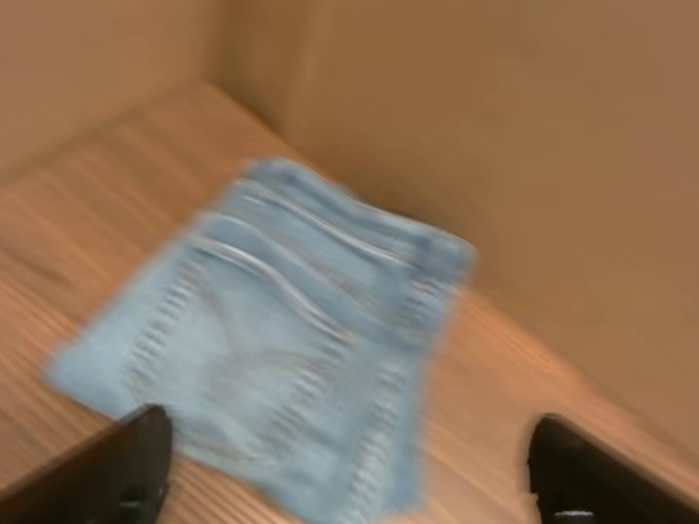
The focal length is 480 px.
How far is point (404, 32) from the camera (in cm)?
36.0
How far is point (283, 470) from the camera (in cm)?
30.5
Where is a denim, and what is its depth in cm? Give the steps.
Position in the image: (267, 332)
Edges: (217, 467), (358, 201)
Size in the image = sqrt((358 - 217)^2 + (467 - 201)^2) = 301 px
Physical size ≈ 23.1 cm
Distance from the camera = focal length * physical size / size in the image = 480 * 23.1 / 301 = 36.8 cm
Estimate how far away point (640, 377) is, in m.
0.43
